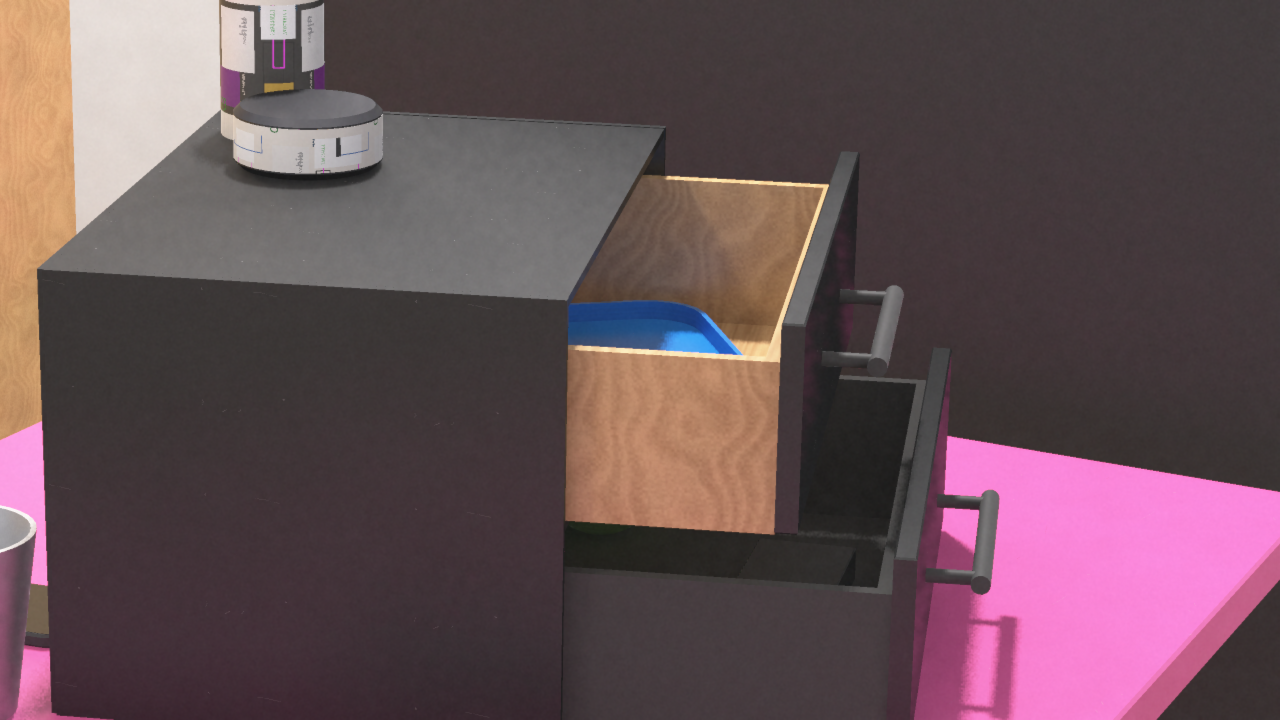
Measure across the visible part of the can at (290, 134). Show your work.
Real size: about 8.4 cm
Opposite edges: (233, 134), (382, 134)
Size in pixels = 382 - 233 = 149 px
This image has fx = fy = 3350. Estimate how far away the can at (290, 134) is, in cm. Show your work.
Depth = focal length * real size / size in pixels = 3350 * 8.4 / 149 = 188.9 cm
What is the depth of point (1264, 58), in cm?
216.6
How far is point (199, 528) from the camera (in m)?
1.721
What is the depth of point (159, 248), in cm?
173.6
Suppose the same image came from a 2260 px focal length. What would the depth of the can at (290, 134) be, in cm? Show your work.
Depth = focal length * real size / size in pixels = 2260 * 8.4 / 149 = 127.4 cm
